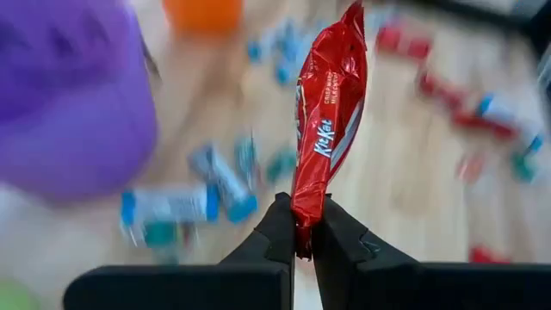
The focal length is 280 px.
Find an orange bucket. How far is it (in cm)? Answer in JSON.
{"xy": [209, 17], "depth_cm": 38.6}
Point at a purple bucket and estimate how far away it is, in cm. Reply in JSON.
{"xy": [79, 124], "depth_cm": 18.1}
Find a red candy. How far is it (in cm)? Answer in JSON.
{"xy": [333, 72], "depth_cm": 9.7}
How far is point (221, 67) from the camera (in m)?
0.399
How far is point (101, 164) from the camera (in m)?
0.228
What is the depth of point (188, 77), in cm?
38.2
